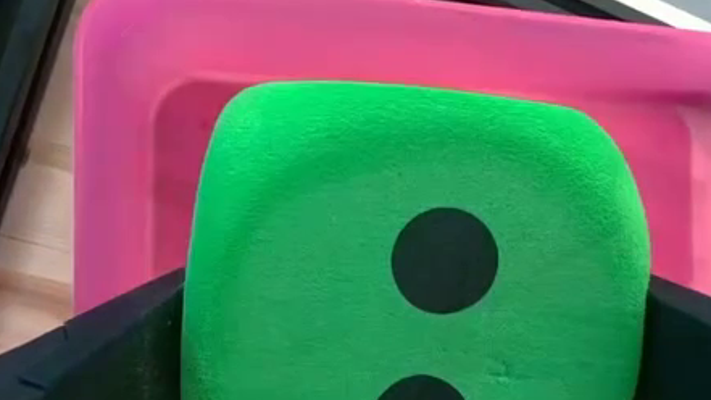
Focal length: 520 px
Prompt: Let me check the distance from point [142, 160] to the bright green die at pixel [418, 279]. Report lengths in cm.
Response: About 13.0 cm, straight-line.

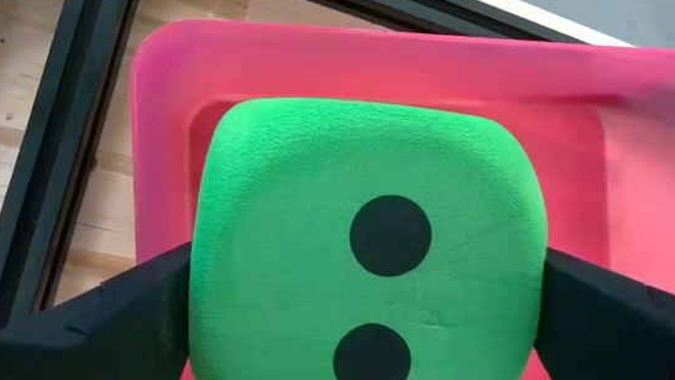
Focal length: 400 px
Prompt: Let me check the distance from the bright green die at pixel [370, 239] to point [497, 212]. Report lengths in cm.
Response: About 2.8 cm, straight-line.

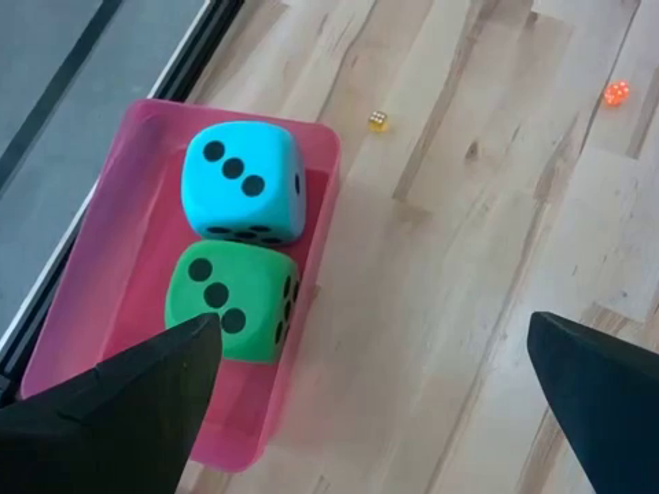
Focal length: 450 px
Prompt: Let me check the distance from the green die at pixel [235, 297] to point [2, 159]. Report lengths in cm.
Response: About 164.4 cm, straight-line.

